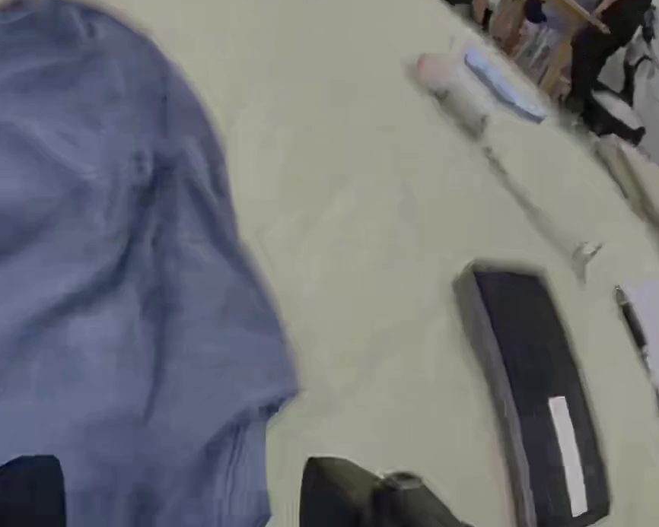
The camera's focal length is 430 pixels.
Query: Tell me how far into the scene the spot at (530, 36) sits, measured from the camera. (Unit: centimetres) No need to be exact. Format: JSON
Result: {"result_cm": 333}
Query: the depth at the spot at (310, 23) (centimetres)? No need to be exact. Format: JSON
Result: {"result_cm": 45}
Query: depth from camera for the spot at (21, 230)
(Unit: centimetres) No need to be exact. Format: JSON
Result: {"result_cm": 16}
